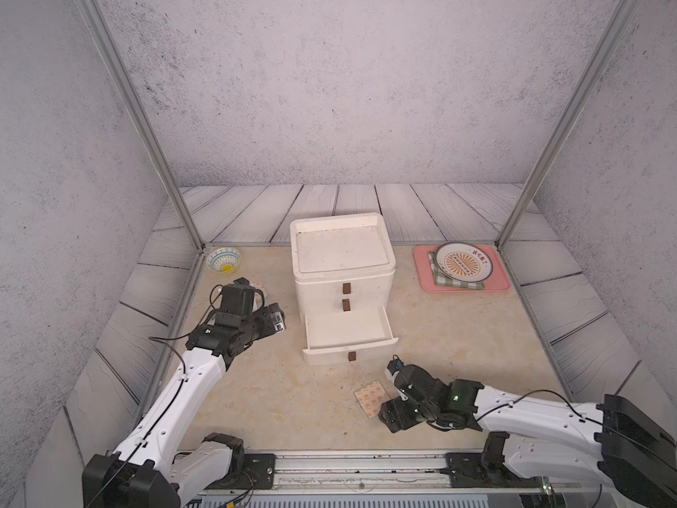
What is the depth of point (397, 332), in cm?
99.8
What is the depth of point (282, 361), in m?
0.929
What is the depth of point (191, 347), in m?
0.534
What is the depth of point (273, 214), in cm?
117.9
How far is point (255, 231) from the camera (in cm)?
124.2
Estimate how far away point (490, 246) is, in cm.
123.5
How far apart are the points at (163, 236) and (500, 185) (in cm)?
113.7
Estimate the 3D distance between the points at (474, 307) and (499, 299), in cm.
10.0
